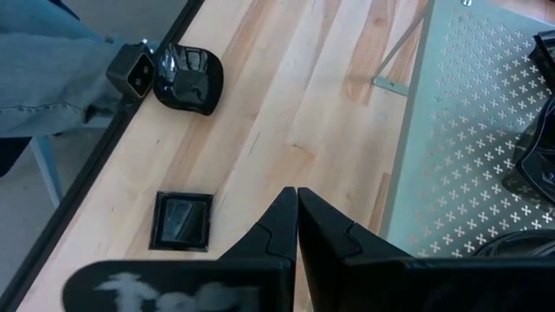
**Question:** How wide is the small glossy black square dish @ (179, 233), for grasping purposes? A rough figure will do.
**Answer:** 6 centimeters

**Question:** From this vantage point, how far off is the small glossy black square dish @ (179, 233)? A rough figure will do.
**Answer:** 30 centimeters

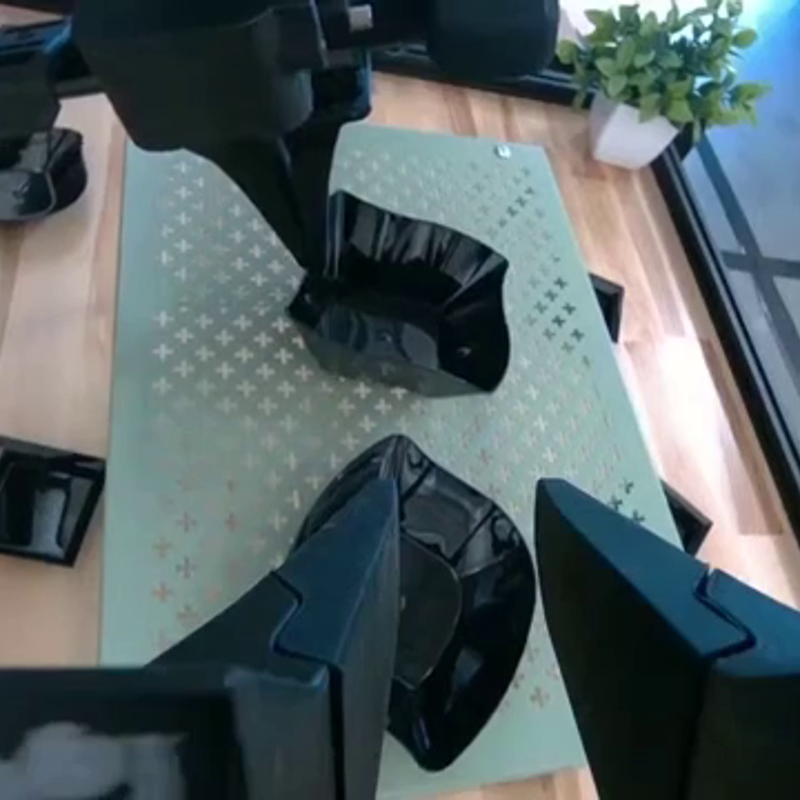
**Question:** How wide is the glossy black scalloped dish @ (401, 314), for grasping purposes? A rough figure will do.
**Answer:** 8 centimeters

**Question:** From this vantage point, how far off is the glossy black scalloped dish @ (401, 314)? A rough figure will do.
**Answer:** 31 centimeters

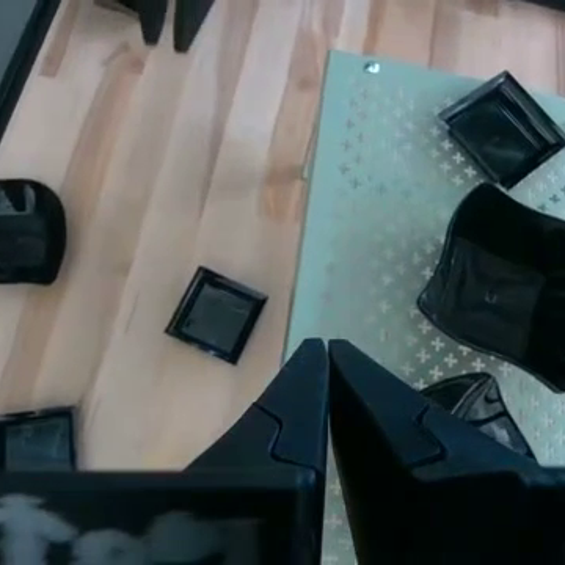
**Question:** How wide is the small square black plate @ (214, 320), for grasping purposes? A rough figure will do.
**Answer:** 6 centimeters

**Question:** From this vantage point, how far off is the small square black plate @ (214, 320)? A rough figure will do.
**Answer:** 41 centimeters

